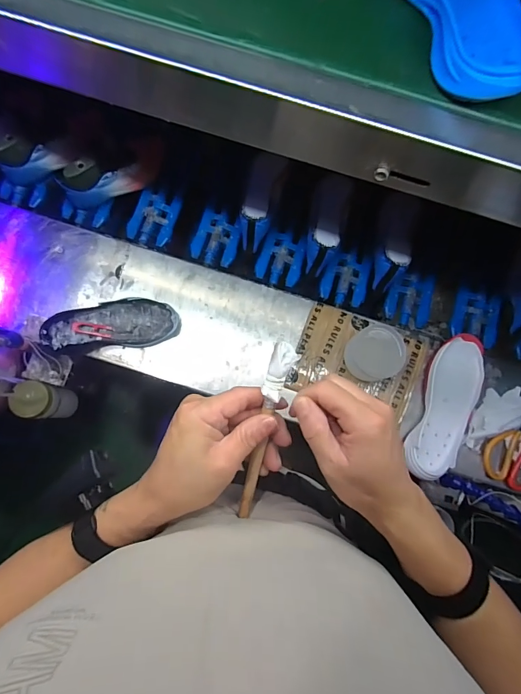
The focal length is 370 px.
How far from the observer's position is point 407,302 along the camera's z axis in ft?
2.626

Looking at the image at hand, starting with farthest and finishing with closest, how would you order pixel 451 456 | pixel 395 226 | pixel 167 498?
pixel 395 226
pixel 451 456
pixel 167 498

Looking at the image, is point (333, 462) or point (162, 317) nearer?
point (333, 462)

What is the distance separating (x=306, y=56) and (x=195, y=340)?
0.476 m

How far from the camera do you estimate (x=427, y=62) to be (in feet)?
1.255

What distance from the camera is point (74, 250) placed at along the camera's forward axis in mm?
744

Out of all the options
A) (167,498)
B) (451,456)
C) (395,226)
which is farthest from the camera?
(395,226)

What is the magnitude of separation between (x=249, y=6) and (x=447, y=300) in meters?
0.715

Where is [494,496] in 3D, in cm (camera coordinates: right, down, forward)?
(39.1, 25.3, 62.1)

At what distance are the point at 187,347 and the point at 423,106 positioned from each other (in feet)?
1.701

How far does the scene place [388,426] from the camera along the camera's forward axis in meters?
0.285

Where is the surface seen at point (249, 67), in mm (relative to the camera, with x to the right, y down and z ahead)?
(-11, -274, 375)

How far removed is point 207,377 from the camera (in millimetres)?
710

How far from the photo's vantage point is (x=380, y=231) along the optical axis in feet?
2.445

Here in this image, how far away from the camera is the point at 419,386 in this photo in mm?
721

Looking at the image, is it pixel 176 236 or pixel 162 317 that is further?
pixel 176 236

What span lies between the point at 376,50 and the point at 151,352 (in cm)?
56.0

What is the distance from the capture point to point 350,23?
0.393 m

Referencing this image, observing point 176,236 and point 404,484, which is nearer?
point 404,484

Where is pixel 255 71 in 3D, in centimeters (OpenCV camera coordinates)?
(-0.6, -27.1, 37.5)

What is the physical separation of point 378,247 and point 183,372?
1.502 feet

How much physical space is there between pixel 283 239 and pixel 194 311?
253 mm

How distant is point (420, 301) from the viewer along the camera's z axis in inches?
31.56
